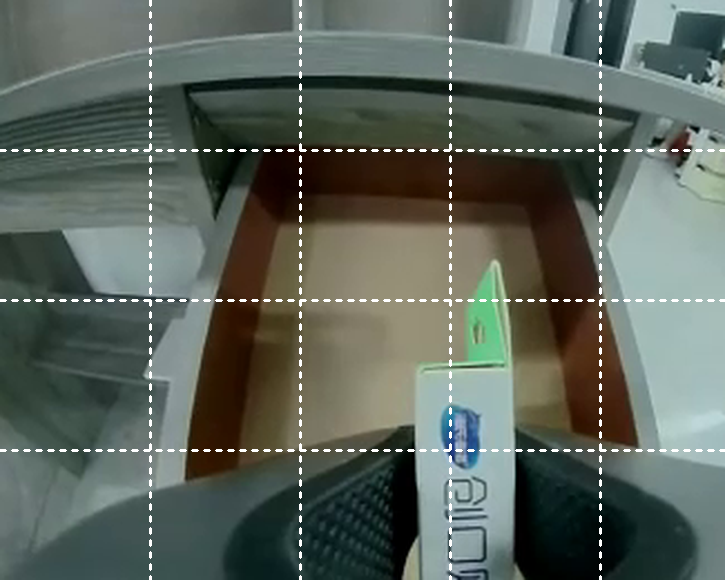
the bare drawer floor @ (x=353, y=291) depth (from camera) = 205 mm.
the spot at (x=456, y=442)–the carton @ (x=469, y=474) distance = 9 mm.
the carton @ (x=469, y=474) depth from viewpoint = 76 mm.
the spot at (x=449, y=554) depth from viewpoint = 74 mm.
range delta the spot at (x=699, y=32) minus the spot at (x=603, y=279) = 1148 mm.
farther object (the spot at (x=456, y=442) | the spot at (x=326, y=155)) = The spot at (x=326, y=155).
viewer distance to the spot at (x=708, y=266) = 1035 mm.
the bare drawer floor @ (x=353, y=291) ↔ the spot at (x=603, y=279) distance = 138 mm.
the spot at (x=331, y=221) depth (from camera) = 229 mm.
